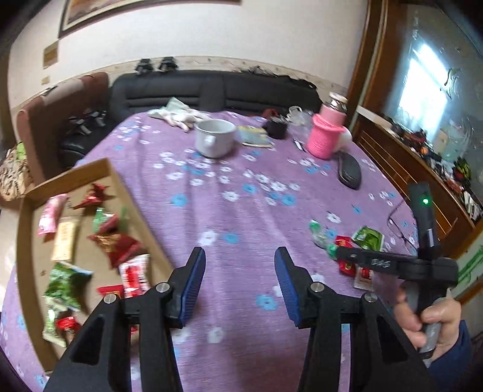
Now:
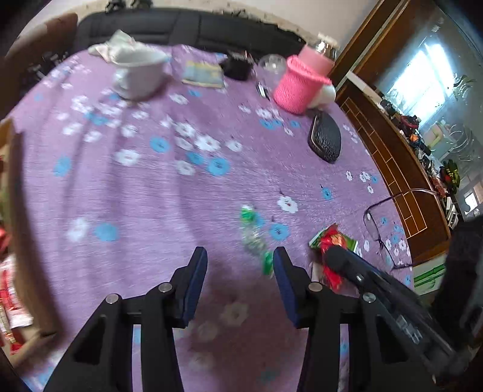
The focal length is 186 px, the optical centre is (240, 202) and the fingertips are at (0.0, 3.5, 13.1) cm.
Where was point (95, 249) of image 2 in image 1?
[226, 248]
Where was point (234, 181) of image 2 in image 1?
[300, 208]
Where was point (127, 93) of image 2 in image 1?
[211, 153]
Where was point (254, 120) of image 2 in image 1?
[300, 168]
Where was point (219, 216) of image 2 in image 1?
[297, 227]
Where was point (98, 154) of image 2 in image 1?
[207, 193]
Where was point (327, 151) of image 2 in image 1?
[353, 182]
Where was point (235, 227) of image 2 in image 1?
[307, 232]
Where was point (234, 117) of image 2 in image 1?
[287, 167]
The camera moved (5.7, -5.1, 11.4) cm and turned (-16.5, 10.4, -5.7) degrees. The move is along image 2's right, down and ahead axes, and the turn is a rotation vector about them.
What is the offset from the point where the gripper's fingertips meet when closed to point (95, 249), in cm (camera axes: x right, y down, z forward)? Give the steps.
Same point in image 1: (226, 248)
Lens distortion: too large to triangulate
Depth ≈ 11.7 cm
Right of the camera ≈ -12.1 cm
Down from the camera ≈ 3.9 cm
From the fingertips = (right, down, depth) − fingertips = (-12.1, 3.9, 11.7) − (0.0, 3.5, 13.1) = (-12.1, 0.4, -1.4) cm
Between the fingers? no
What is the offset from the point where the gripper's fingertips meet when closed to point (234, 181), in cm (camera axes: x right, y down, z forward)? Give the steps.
Same point in image 1: (300, 208)
Lens distortion: too large to triangulate
Depth ≈ 20.4 cm
Right of the camera = (x − centre x) × depth ÷ focal length = (234 − 240) × 20.4 ÷ 186 = -0.7 cm
Down from the camera = (y − centre y) × depth ÷ focal length = (181 − 202) × 20.4 ÷ 186 = -2.3 cm
From the fingertips = (right, down, depth) − fingertips = (-0.7, -2.3, 20.4) − (0.0, 3.5, 13.1) = (-0.7, -5.8, 7.3) cm
Between the fingers? no
